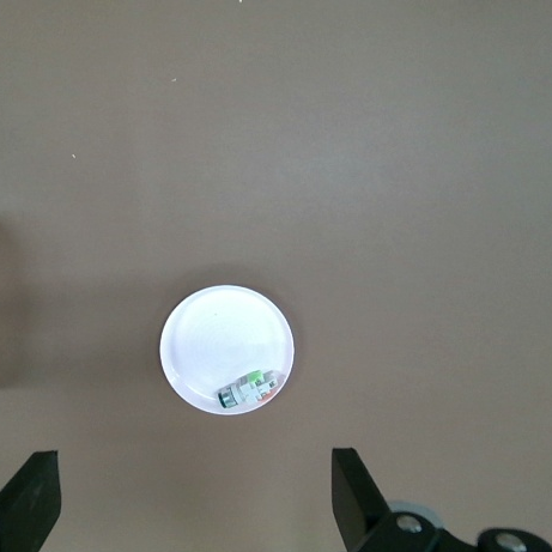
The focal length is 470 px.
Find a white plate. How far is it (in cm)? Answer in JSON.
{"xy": [225, 334], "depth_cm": 65.0}
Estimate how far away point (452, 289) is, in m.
0.631
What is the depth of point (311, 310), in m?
0.643
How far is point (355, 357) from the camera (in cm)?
65.1
